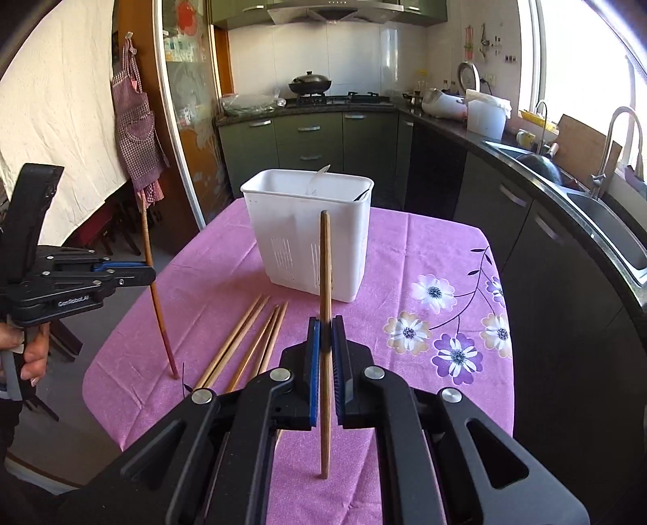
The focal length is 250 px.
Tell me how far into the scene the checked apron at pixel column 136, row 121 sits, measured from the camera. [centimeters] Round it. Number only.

83

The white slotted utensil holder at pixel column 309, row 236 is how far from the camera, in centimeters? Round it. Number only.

27

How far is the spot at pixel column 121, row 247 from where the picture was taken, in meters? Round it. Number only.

1.77

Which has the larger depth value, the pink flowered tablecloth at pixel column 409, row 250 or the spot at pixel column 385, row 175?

spot at pixel column 385, row 175

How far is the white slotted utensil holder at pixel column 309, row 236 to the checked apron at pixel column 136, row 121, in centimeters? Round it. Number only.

128

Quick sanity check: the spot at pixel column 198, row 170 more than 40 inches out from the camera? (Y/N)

Y

